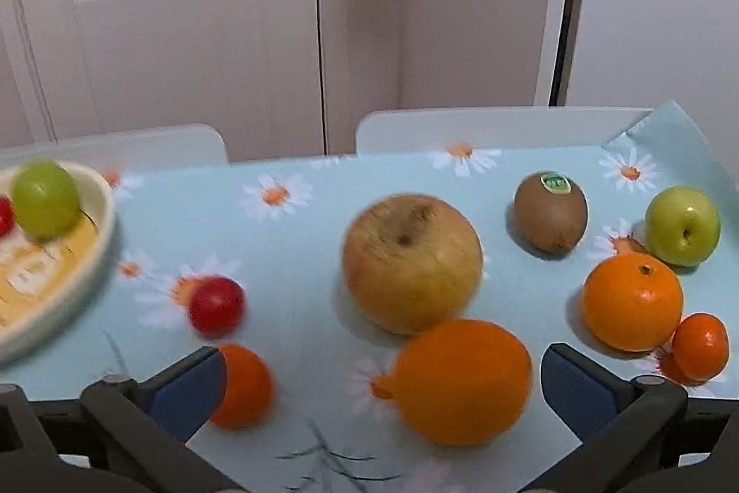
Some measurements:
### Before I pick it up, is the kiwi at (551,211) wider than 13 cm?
Nope.

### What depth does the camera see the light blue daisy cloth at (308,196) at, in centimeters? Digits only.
37.1

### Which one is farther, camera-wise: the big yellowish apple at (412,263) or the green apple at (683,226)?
green apple

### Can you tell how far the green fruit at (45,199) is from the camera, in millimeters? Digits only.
300

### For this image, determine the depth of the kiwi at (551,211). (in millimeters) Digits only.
316

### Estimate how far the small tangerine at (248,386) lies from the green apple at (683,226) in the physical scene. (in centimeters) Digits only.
26.9

